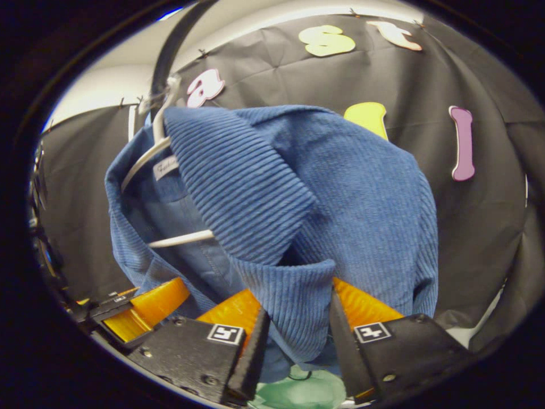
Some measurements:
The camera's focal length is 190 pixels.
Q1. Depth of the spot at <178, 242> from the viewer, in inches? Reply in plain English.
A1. Seen from the camera, the spot at <178, 242> lies at a depth of 5.7 in.

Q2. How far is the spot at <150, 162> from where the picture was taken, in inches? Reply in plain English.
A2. From the lens, the spot at <150, 162> is about 5.7 in away.

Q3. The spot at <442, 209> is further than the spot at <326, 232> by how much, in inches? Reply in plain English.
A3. Subtracting the depth of the spot at <326, 232> from that of the spot at <442, 209> gives 10.7 in.

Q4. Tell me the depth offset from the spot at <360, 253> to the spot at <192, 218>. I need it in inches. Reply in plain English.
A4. The front-to-back separation from the spot at <360, 253> back to the spot at <192, 218> is 2.6 in.

